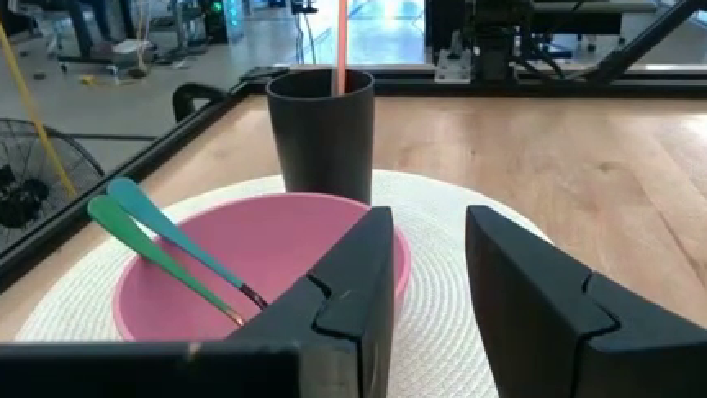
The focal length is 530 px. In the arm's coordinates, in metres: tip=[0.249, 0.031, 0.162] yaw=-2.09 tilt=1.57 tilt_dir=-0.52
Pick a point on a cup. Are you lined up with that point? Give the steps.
Cup: at (323, 120)
Going straight down, the gripper lands: below the picture
Error right in the picture ≈ -0.049 m
Error up in the picture ≈ 0.241 m
Picture right, in the arm's axes = (cos(yaw), sin(yaw)) = (cos(-2.09), sin(-2.09)) = (-0.496, -0.868)
Picture up, in the arm's axes = (-sin(yaw), cos(yaw)) = (0.868, -0.496)
Move = error right · picture right + error up · picture up = -0.049 · (-0.496, -0.868) + 0.241 · (0.868, -0.496) = (0.233, -0.077) m
Target = tip + move = (0.249, 0.031) + (0.233, -0.077) = (0.482, -0.046) m
Length of the move = √(0.233² + (-0.077)²) = 0.245 m
Lined up (within 0.02 m)? 0.245 ≥ 0.02, so no
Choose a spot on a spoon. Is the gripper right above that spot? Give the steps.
Spoon: at (107, 213)
Going straight down, the gripper lands: below the picture
Error right in the picture ≈ -0.164 m
Error up in the picture ≈ 0.163 m
Picture right, in the arm's axes = (cos(yaw), sin(yaw)) = (cos(-2.09), sin(-2.09)) = (-0.496, -0.868)
Picture up, in the arm's axes = (-sin(yaw), cos(yaw)) = (0.868, -0.496)
Move = error right · picture right + error up · picture up = -0.164 · (-0.496, -0.868) + 0.163 · (0.868, -0.496) = (0.223, 0.062) m
Target = tip + move = (0.249, 0.031) + (0.223, 0.062) = (0.472, 0.093) m
Length of the move = √(0.223² + 0.062²) = 0.231 m
Lined up (within 0.02 m)? 0.231 ≥ 0.02, so no
